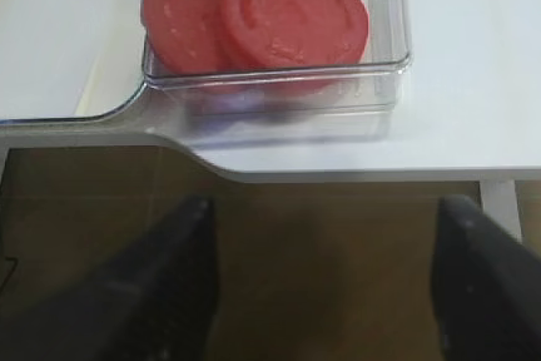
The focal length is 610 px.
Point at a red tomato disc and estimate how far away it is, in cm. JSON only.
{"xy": [180, 9], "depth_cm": 31.7}
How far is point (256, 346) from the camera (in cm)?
111.6
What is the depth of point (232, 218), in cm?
122.7
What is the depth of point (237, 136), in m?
0.335
